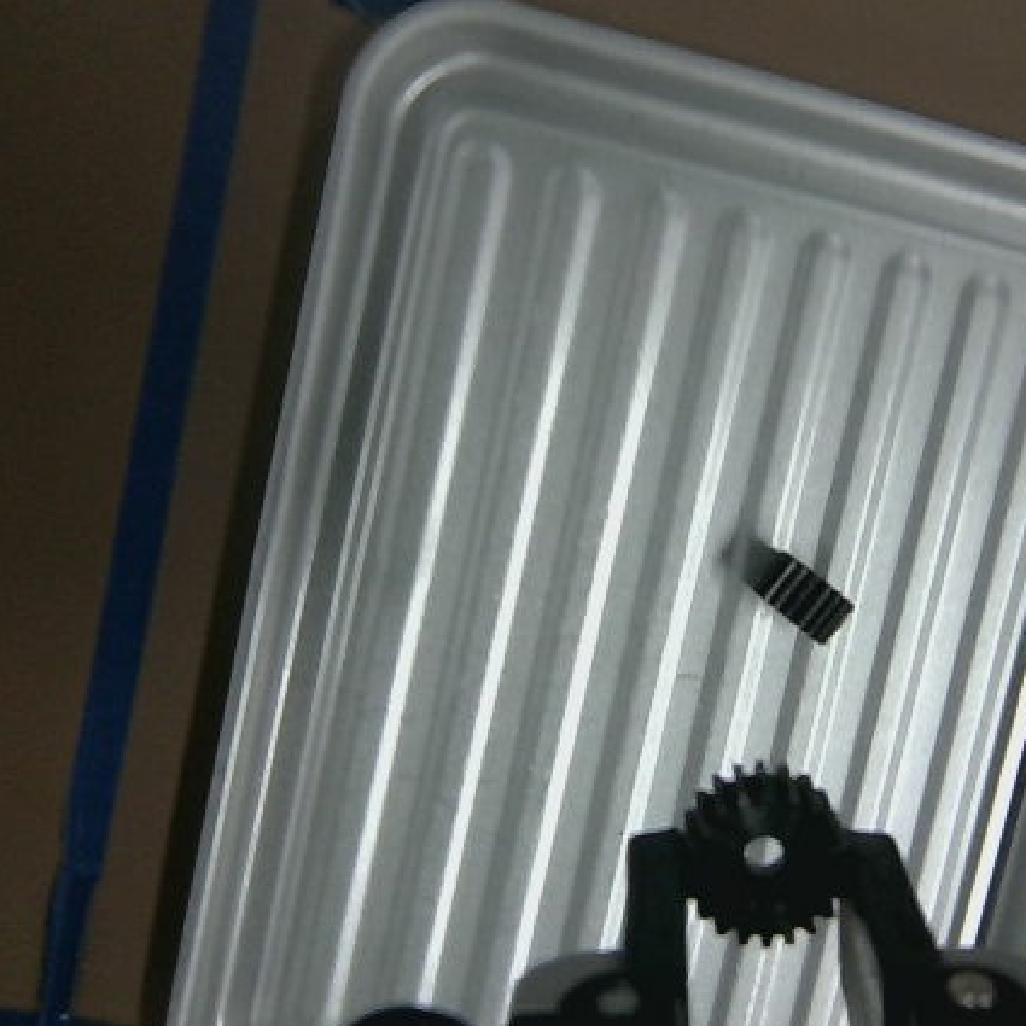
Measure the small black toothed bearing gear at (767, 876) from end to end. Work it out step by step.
Actual size ≈ 2.1 cm
Opposite edges: (755, 771), (775, 934)
Apparent size = sqrt((775 - 755)^2 + (934 - 771)^2) = 164 px
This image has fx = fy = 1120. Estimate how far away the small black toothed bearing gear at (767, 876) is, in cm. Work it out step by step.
Distance from the camera = focal length * actual size / apparent size = 1120 * 2.1 / 164 = 14.3 cm
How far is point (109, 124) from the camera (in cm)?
24.2
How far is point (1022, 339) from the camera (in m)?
0.28
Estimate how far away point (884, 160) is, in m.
0.26
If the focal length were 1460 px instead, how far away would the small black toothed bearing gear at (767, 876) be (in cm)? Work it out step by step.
Distance from the camera = focal length * actual size / apparent size = 1460 * 2.1 / 164 = 18.7 cm
